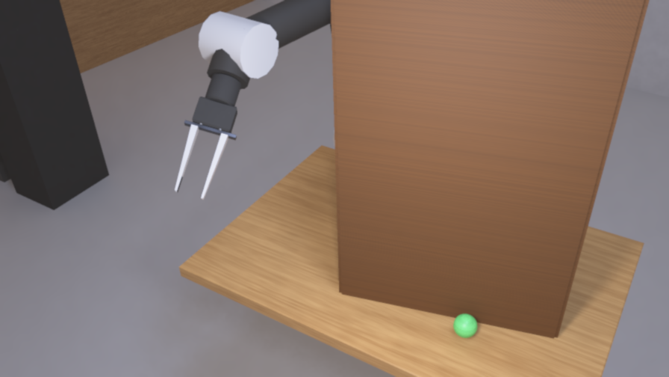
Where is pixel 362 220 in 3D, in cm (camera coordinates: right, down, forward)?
(5.0, 5.6, 109.9)

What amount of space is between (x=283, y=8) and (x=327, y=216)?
0.502 meters

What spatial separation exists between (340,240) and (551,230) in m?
0.372

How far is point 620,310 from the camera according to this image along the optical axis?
1169 millimetres

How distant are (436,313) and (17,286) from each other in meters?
2.022

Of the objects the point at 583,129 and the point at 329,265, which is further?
the point at 329,265

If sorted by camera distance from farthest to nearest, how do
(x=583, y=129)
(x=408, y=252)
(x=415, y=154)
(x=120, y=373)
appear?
(x=120, y=373), (x=408, y=252), (x=415, y=154), (x=583, y=129)

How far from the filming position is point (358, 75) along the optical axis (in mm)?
940

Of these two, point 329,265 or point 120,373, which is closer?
point 329,265

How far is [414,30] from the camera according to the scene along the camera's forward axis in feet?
2.862

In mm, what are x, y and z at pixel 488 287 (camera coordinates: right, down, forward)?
(273, 175, 1097)

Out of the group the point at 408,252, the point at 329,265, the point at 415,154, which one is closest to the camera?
the point at 415,154

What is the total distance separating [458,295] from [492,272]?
0.086m

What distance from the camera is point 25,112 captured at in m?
2.668

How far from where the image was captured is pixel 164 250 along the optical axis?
2.688 meters

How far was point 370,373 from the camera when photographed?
2.135 m

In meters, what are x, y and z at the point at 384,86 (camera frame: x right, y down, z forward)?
(0.076, -0.154, 0.936)

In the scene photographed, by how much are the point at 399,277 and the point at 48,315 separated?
178.0cm

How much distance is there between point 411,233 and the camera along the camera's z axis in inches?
42.55

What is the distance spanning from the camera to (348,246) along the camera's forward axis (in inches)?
45.06

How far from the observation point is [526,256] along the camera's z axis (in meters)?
1.035

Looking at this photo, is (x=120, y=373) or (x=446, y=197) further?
(x=120, y=373)

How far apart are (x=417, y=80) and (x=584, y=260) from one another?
0.622 meters
